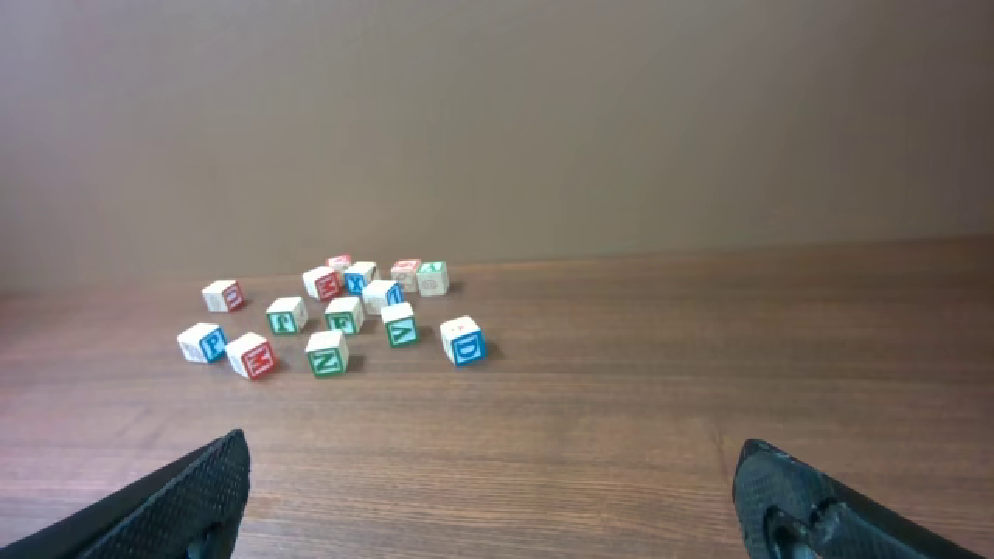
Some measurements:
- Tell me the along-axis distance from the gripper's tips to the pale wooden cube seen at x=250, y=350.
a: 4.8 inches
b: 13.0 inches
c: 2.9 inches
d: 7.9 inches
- b: 13.0 inches
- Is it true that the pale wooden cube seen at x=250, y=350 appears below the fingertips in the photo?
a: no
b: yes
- a: no
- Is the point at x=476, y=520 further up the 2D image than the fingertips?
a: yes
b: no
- b: no
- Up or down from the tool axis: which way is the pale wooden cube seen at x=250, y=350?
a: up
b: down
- b: down
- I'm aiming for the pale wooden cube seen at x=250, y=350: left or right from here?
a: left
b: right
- a: left
